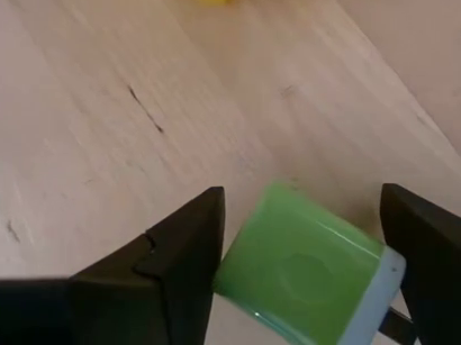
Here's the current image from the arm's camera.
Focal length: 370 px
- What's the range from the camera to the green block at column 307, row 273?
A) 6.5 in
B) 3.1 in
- B
